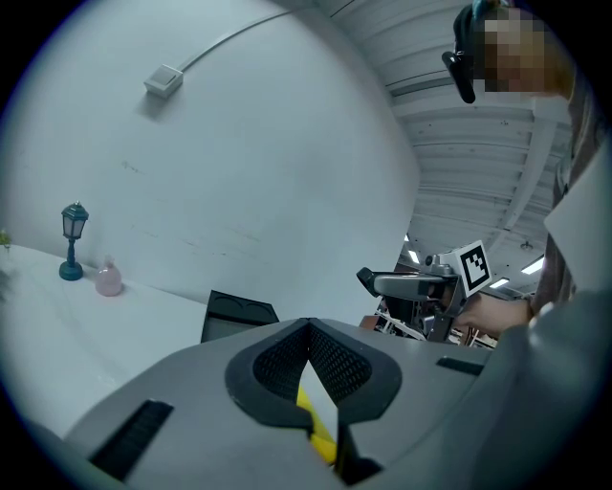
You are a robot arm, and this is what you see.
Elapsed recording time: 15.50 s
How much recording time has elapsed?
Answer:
The elapsed recording time is 15.50 s.
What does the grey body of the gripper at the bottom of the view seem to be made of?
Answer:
Hard plastic
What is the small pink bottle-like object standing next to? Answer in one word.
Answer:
Lamp
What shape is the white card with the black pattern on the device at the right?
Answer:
The card is roughly square.
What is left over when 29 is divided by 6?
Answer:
A remainder of 5
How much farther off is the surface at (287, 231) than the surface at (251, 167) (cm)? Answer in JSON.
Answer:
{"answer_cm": 13.8}
